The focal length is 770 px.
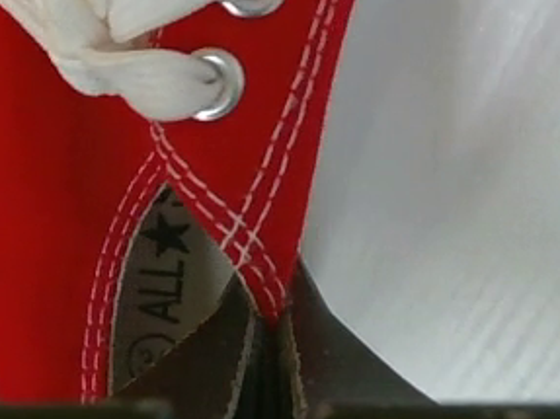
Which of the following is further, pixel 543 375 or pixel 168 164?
pixel 543 375

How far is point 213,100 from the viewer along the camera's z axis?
120 mm

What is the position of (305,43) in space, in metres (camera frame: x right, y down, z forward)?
(0.004, -0.026, 0.120)

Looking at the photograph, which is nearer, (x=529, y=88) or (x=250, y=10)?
(x=250, y=10)

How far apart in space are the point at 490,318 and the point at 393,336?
0.077 feet

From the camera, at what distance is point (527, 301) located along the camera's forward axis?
0.571 ft

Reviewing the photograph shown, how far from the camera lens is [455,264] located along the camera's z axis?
176 mm

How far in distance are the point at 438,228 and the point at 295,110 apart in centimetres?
6.7

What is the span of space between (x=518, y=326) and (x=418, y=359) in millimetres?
25

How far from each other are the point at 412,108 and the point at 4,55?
0.086m

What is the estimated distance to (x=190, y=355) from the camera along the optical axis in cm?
9.5

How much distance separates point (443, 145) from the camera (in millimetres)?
168

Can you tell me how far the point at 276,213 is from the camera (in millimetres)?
119

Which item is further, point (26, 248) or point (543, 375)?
point (543, 375)

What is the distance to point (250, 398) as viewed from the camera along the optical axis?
8.1 cm

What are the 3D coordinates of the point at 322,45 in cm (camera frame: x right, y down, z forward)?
(0.7, -2.6, 12.0)

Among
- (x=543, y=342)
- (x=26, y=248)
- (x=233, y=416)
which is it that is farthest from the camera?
(x=543, y=342)

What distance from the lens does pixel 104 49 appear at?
12.3cm

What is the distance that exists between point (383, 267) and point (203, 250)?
0.053 m

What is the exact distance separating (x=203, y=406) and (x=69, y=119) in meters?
0.083

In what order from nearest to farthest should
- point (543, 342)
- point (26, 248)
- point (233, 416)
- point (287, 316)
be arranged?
1. point (233, 416)
2. point (287, 316)
3. point (26, 248)
4. point (543, 342)

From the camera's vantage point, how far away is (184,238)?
0.143m

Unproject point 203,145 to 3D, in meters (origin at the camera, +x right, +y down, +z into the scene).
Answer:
(-0.012, -0.010, 0.122)
